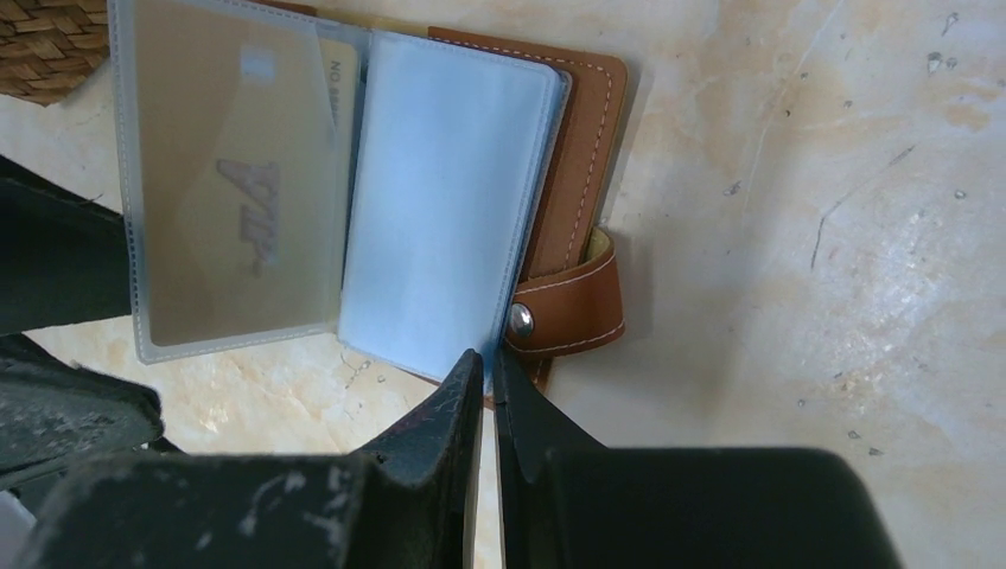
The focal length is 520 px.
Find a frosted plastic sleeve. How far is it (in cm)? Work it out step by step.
Location: (439, 202)
Opposite edges: (405, 369), (472, 49)
Size in pixels = sqrt((472 - 405)^2 + (369 - 49)^2) = 327 px
Actual size: about 9.4 cm
Depth = focal length * actual size / size in pixels = 520 * 9.4 / 327 = 14.9 cm
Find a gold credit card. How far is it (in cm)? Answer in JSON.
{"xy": [225, 190], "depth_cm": 13.5}
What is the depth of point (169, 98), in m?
0.119
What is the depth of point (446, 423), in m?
0.091
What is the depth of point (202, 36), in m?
0.120
